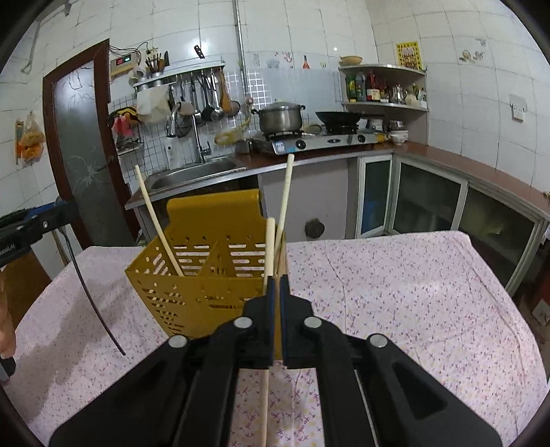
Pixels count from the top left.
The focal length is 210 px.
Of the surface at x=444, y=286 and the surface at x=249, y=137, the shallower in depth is the surface at x=444, y=286.
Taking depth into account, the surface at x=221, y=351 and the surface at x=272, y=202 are 39.2 inches apart.
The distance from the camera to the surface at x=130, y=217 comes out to 50.6 inches.
